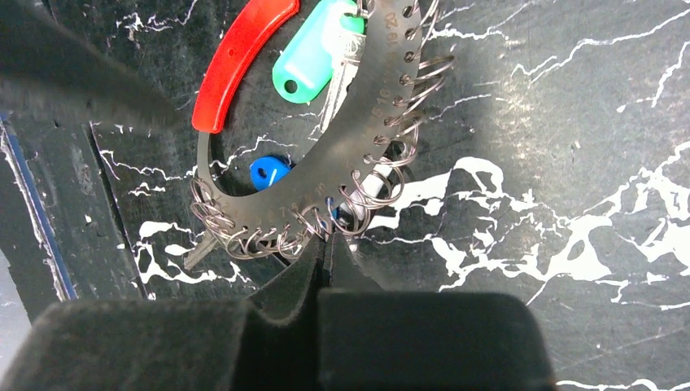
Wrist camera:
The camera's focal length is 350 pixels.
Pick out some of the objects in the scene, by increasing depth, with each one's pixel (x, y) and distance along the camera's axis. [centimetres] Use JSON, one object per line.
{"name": "metal key holder ring", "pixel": [378, 119], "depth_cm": 13.7}
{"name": "silver key", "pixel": [347, 55], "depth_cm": 14.4}
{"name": "green key tag", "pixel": [304, 68], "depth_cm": 14.9}
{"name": "blue key tag", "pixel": [265, 171], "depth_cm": 17.2}
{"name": "silver key", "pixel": [209, 242], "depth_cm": 19.6}

